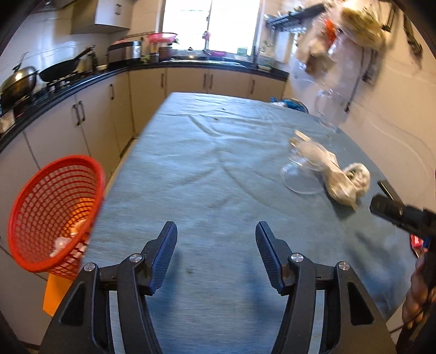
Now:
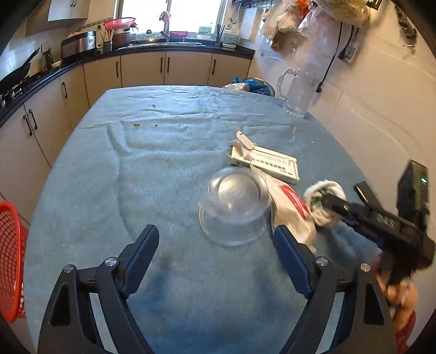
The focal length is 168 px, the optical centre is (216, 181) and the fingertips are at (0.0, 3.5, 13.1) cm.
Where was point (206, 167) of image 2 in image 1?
[278, 151]
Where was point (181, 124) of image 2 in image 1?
[251, 124]
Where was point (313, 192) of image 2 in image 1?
[347, 172]
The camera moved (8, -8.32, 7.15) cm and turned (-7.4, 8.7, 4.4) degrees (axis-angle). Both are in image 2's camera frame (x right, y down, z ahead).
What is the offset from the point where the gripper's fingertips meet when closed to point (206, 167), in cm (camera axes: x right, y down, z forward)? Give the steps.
Match in image 1: (278, 151)
Lens distortion: too large to triangulate
Estimated depth ≈ 23.4 cm
Right of the camera = (x - centre x) × depth / focal length = (206 - 216) × 23.4 / 168 = -1.4 cm
Down from the camera = (y - centre y) × depth / focal length = (167 - 181) × 23.4 / 168 = -1.9 cm
From the fingertips = (right, down, depth) - fingertips = (-1.4, -1.9, 23.4) - (0.0, 3.5, 13.1) = (-1.4, -5.4, 10.3) cm
Between the fingers? no
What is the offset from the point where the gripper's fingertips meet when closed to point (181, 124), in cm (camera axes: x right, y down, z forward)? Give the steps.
Match in image 1: (251, 124)
Lens distortion: too large to triangulate
Estimated depth ≈ 29.5 cm
Right of the camera ≈ -6.5 cm
Down from the camera ≈ -10.5 cm
From the fingertips = (right, down, depth) - fingertips = (-6.5, -10.5, 29.5) - (0.0, 3.5, 13.1) = (-6.5, -14.0, 16.4) cm
Between the fingers? no
